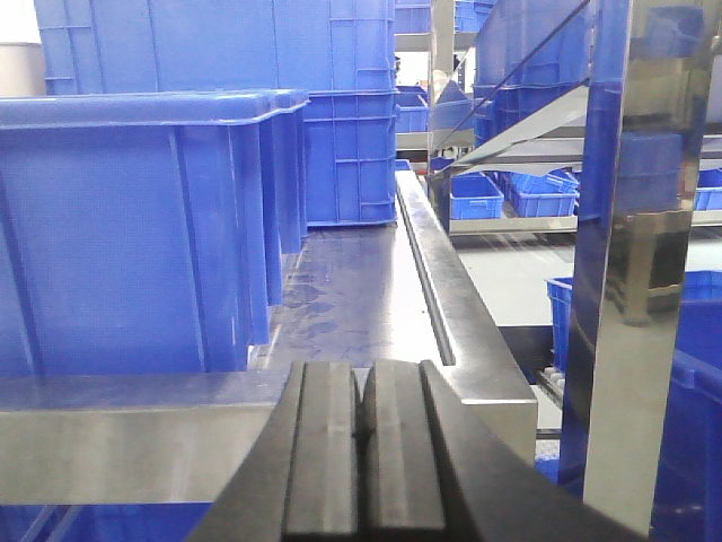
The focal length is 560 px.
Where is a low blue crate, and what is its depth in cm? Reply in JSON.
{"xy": [350, 124], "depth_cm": 66.9}
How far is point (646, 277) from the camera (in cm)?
27.6
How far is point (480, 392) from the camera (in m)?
0.30
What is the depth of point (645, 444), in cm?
29.4
